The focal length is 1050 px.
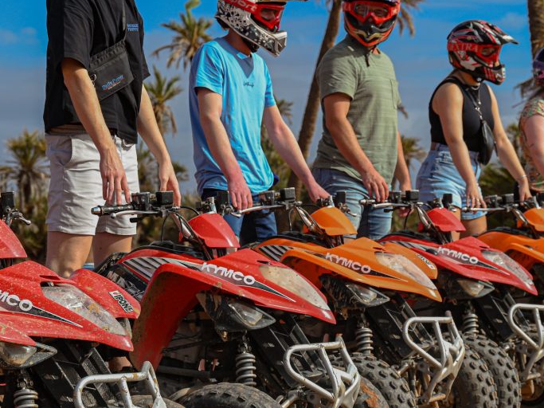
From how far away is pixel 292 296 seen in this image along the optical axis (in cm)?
420

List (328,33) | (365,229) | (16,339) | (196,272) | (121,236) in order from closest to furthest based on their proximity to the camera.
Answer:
(16,339), (196,272), (121,236), (365,229), (328,33)

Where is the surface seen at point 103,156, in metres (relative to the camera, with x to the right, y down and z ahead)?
(-0.71, -0.20, 4.46)

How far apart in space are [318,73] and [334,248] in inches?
74.3

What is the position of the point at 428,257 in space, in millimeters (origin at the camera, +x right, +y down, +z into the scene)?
(840, 289, 5638)

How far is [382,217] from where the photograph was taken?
6.43 metres

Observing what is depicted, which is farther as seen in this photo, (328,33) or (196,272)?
(328,33)

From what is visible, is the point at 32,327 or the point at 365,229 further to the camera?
the point at 365,229

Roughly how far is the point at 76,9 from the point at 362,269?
69.2 inches

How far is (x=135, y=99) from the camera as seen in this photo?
17.0ft

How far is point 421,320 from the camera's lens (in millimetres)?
4823

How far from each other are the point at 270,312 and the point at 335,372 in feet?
1.33

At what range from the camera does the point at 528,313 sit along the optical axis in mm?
6250

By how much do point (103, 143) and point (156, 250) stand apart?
0.51 metres

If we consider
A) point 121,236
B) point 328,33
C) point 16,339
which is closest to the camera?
point 16,339

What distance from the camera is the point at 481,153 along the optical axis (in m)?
7.31

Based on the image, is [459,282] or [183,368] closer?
[183,368]

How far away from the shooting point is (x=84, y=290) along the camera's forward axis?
3.59m

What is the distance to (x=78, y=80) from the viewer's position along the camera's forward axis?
466 cm

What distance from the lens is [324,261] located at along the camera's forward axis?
483 cm

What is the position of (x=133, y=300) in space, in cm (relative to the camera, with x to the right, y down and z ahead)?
(-49, 34, 374)

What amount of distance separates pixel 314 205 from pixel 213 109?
756 mm

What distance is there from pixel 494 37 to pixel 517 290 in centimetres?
190
